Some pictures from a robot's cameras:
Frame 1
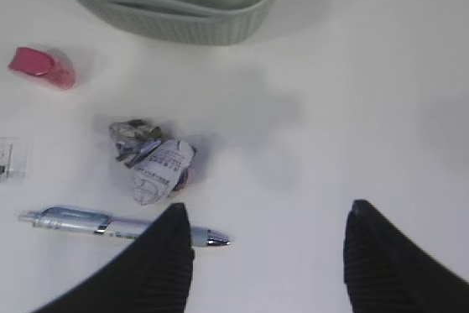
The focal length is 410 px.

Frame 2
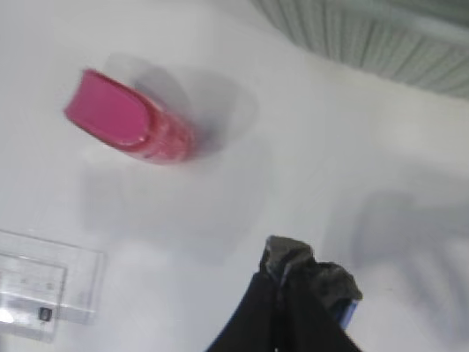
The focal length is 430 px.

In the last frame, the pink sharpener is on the left.
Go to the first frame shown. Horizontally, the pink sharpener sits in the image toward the left.
